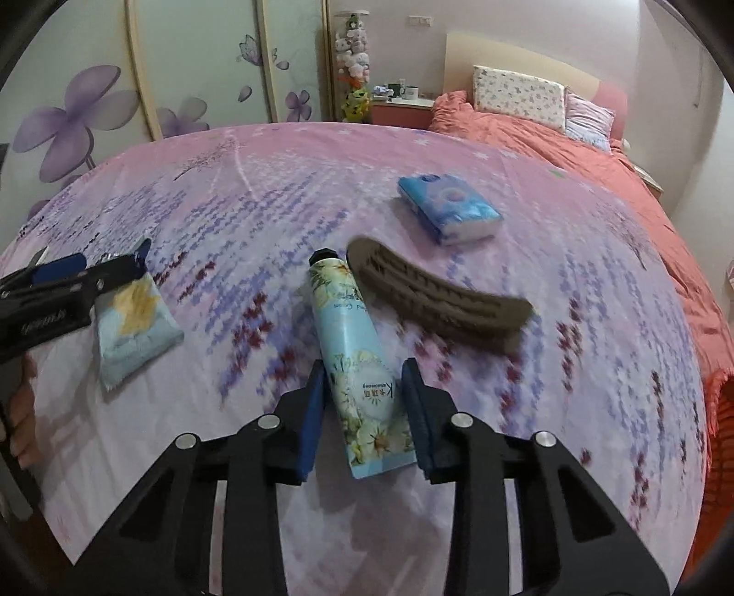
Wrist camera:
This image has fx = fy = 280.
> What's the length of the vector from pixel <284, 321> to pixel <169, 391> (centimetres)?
7.8 cm
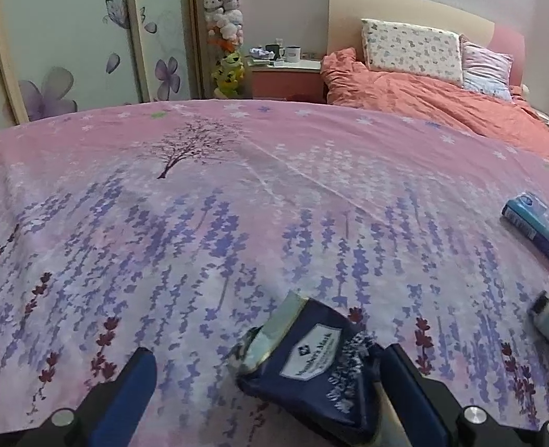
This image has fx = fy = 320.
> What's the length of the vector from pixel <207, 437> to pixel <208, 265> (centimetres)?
10.2 cm
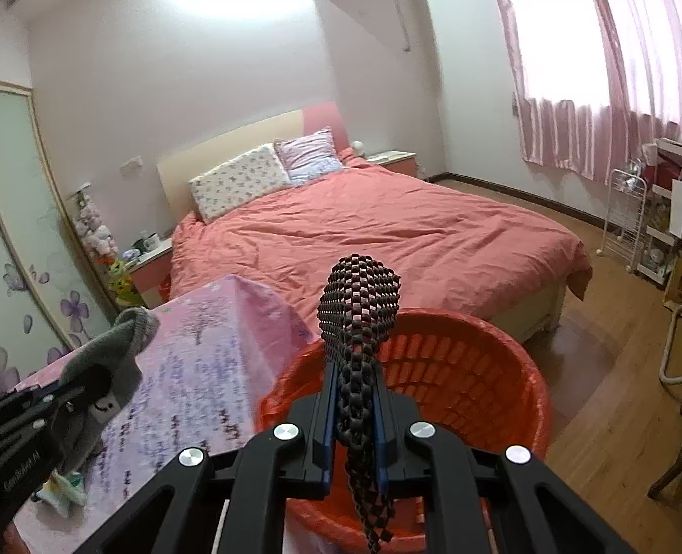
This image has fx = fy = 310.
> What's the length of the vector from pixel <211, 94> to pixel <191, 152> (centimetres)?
48.4 cm
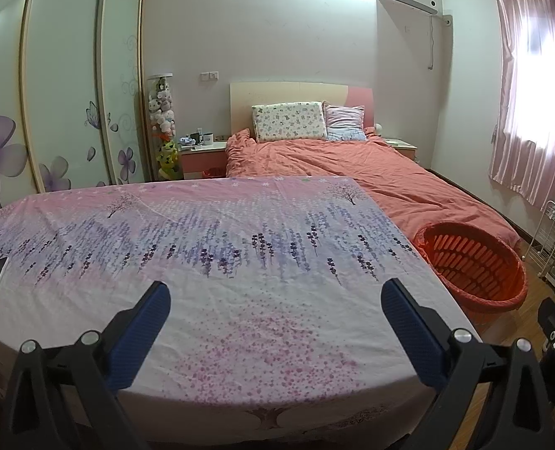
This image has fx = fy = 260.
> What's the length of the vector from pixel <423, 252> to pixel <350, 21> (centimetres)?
271.9 cm
